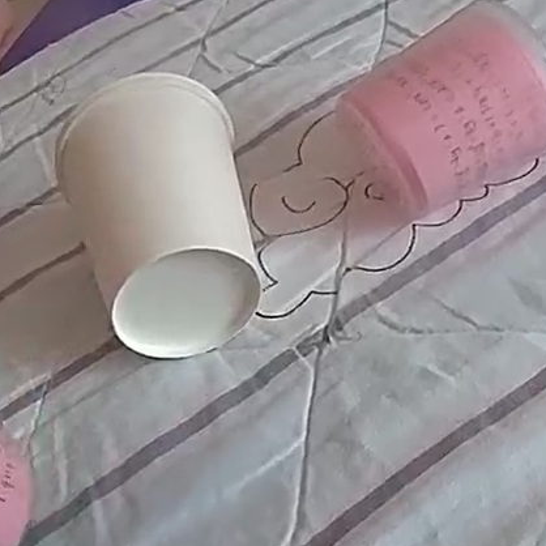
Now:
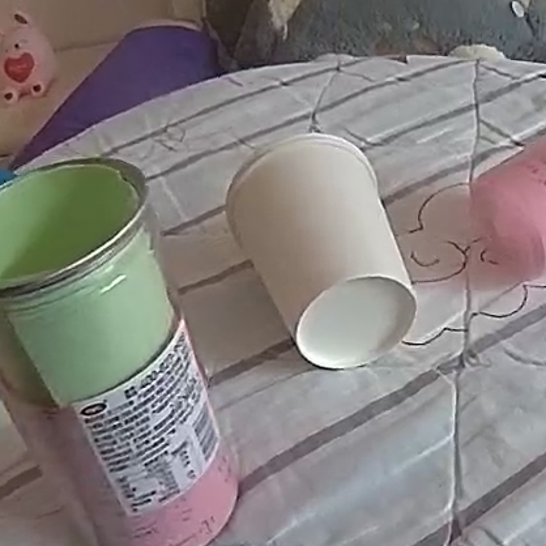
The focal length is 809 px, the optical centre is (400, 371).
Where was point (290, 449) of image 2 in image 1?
[121, 465]
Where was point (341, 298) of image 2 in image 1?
[157, 278]
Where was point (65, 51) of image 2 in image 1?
out of view
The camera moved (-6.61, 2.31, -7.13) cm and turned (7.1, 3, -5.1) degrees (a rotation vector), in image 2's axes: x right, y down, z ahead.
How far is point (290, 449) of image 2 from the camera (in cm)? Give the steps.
Same point in image 1: (121, 465)
Lens distortion: too large to triangulate
Depth ≈ 31.3 cm
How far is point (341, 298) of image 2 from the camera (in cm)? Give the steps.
Same point in image 1: (157, 278)
Lens distortion: too large to triangulate
Depth ≈ 31.7 cm
